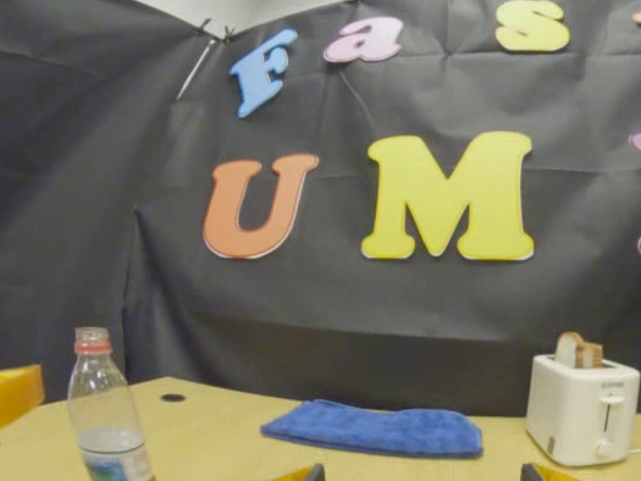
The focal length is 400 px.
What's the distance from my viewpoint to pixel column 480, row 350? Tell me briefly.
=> The range from the camera to pixel column 480, row 350 is 678mm.
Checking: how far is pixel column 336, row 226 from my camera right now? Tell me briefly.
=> Pixel column 336, row 226 lies at roughly 897mm from the camera.
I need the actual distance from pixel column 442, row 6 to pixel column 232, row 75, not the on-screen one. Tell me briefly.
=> The Euclidean distance from pixel column 442, row 6 to pixel column 232, row 75 measures 744mm.
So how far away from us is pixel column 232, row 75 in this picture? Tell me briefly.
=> In this image, the depth of pixel column 232, row 75 is roughly 1285mm.
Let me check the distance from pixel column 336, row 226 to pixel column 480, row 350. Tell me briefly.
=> The vector from pixel column 336, row 226 to pixel column 480, row 350 has a length of 445mm.
